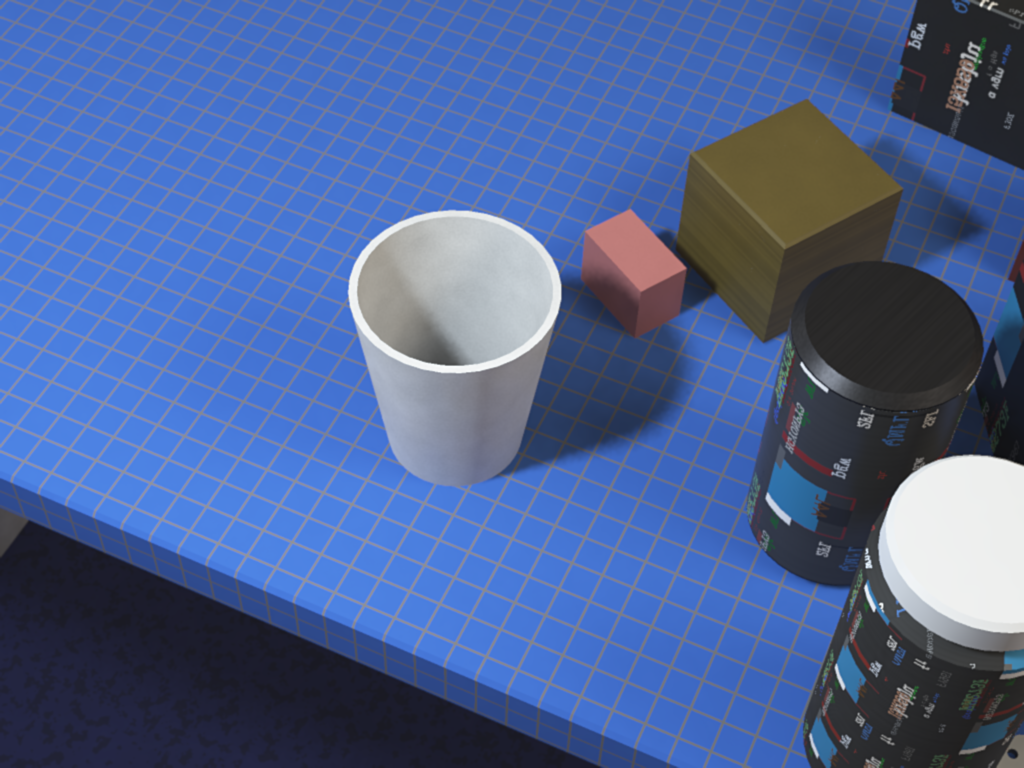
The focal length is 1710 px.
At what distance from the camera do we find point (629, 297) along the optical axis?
0.723m

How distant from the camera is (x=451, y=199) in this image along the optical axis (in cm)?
78.3

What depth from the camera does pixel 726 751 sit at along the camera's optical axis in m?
0.621

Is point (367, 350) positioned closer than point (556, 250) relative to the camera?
Yes

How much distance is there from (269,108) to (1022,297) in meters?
0.361

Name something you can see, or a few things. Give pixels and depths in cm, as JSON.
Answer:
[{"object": "cup", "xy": [455, 318], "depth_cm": 69.2}, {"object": "can", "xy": [857, 410], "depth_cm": 57.3}]

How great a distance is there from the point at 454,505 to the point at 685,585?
97 millimetres

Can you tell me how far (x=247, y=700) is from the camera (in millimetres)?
1518

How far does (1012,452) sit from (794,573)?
102mm

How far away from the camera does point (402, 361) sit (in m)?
0.611

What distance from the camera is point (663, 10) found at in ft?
2.839

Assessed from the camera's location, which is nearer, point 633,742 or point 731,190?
point 633,742

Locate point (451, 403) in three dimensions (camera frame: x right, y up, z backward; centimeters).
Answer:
(-2.2, -0.7, -62.8)

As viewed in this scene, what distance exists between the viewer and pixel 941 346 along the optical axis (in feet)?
1.905

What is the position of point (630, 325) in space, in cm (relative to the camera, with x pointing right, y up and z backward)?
(5.1, 2.5, -73.4)

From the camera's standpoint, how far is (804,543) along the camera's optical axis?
2.112 ft

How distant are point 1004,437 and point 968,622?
21.3 centimetres

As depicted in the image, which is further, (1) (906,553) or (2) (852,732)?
(2) (852,732)
